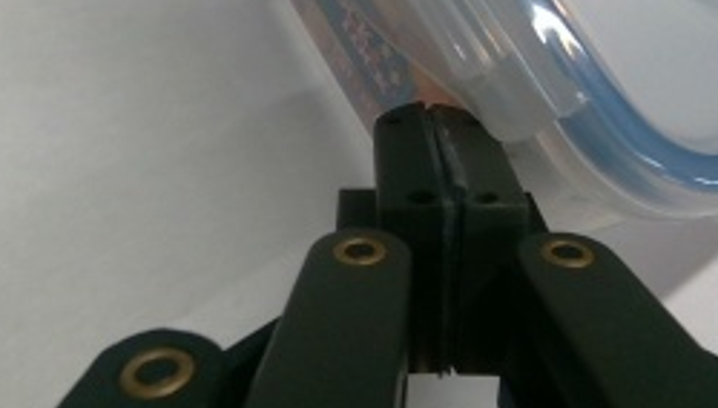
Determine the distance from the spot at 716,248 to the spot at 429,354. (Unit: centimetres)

10.8

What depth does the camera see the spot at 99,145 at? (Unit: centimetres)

12.0

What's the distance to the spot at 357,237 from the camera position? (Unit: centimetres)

8.2

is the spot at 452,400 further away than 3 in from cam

Yes.

